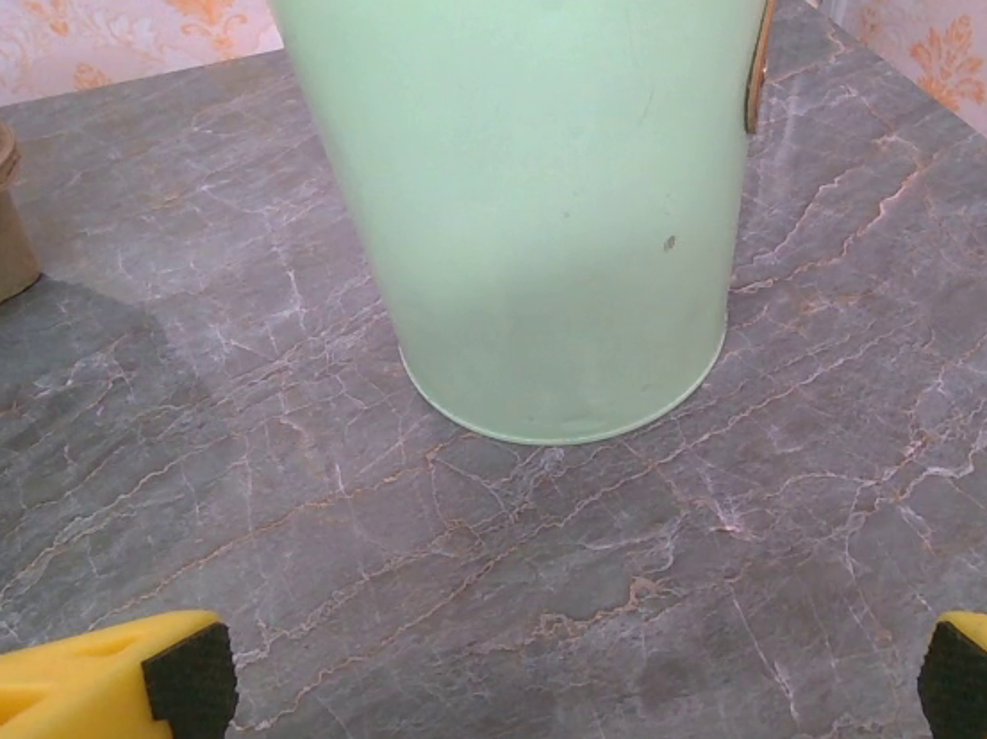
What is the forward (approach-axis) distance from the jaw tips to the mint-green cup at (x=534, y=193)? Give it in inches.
Estimated 2.7 inches.
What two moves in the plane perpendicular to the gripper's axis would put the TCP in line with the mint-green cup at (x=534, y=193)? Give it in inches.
You'd move 0.3 inches left and 1.8 inches up.
